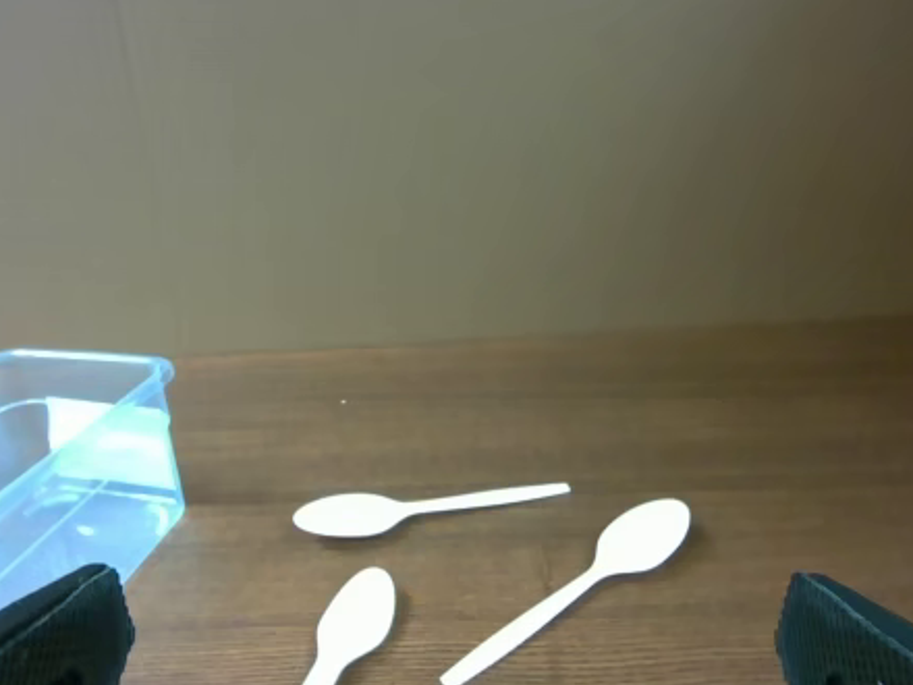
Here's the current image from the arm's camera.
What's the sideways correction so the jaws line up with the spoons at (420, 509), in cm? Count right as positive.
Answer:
-2.2
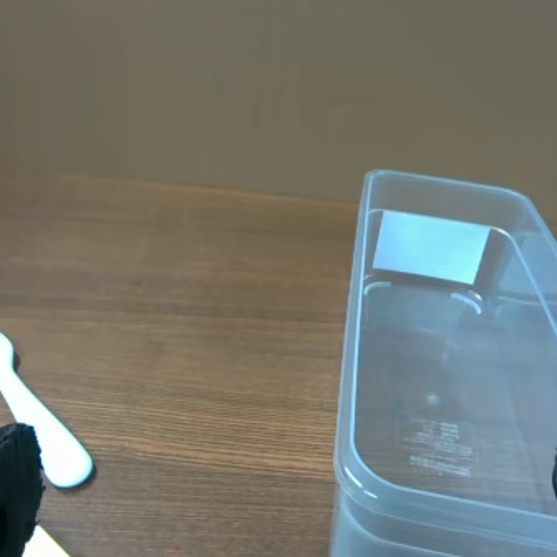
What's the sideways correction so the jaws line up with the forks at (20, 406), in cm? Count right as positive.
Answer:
-16.2
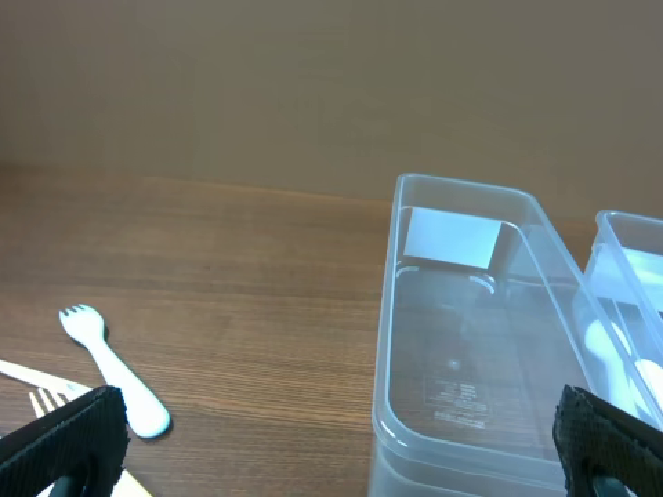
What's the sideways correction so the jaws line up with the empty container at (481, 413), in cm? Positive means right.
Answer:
+9.7
